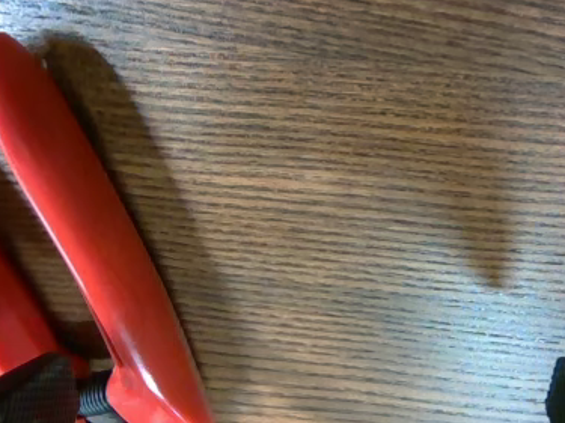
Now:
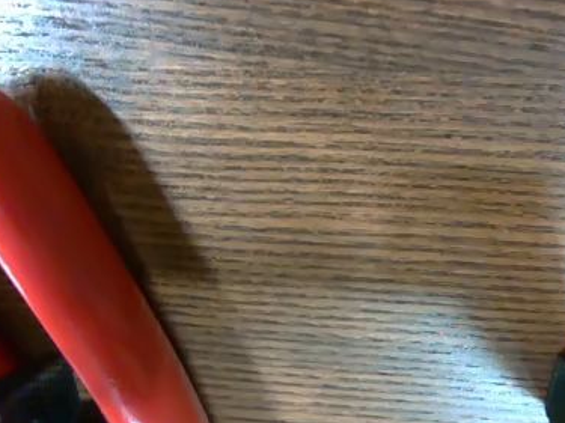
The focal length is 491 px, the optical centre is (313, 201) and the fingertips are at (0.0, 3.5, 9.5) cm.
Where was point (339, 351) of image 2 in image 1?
[295, 294]
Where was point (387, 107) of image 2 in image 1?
[334, 88]
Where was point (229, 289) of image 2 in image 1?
[203, 237]
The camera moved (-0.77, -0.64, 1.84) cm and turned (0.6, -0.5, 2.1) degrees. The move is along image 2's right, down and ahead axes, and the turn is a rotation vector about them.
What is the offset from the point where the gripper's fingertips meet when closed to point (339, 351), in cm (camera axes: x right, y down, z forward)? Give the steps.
Same point in image 1: (295, 294)
Lens distortion: small
With the camera's turn undone = (295, 294) rotated by (-0.6, 0.5, -2.1) degrees = (303, 300)
Shift in y = 300 - 351 = -51 px
Pixels from centre = 300 - 201 = 99 px
Depth = (focal length * move down - pixels from centre * move ahead) / shift = (491 * (-0.64) - 99 * 1.84) / (-51) = (-314.24 - 182.16) / (-51) = -496.4 / (-51) = 9.7 cm
Right of the camera = (x - centre x) * depth / focal length = (339 - 313) * 9.7 / 491 = 0.5 cm
Down from the camera = (y - centre y) * depth / focal length = (351 - 201) * 9.7 / 491 = 3.0 cm
From the fingertips = (right, down, depth) - fingertips = (0.5, 3.0, 9.7) - (0.0, 3.5, 9.5) = (0.5, -0.5, 0.2) cm
Is that point where the fingertips would close? yes
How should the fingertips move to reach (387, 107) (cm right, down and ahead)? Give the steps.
Same point in image 1: (334, 88)
Lens distortion: small
With the camera's turn undone = (334, 88) rotated by (-0.6, 0.5, -2.1) degrees = (334, 93)
Shift in x = 334 - 387 = -53 px
Pixels from centre = 334 - 313 = 21 px
Depth = (focal length * move right - pixels from centre * move ahead) / shift = (491 * (-0.77) - 21 * 1.84) / (-53) = (-378.07 - 38.64) / (-53) = -416.71 / (-53) = 7.9 cm
Right of the camera = (x - centre x) * depth / focal length = (387 - 313) * 7.9 / 491 = 1.2 cm
Down from the camera = (y - centre y) * depth / focal length = (107 - 201) * 7.9 / 491 = -1.5 cm
From the fingertips = (right, down, depth) - fingertips = (1.2, -1.5, 7.9) - (0.0, 3.5, 9.5) = (1.2, -5.0, -1.6) cm
Is that point where the fingertips would close? no
